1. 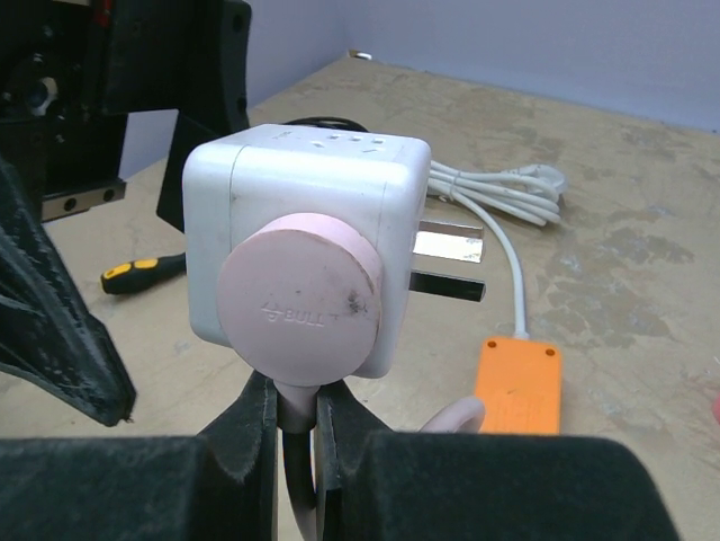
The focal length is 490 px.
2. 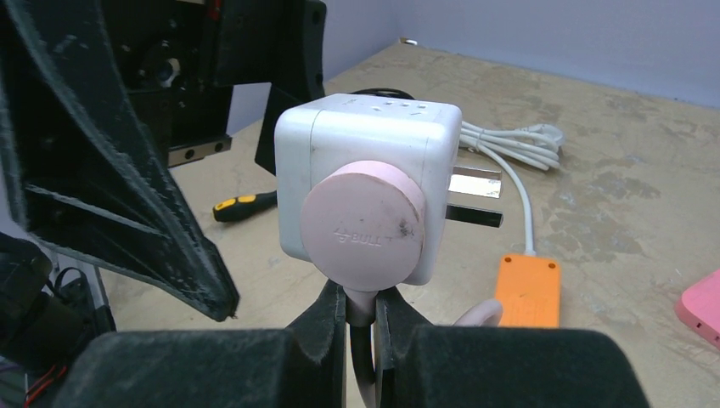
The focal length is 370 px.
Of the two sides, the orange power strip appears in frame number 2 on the right.
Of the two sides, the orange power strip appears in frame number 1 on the right.
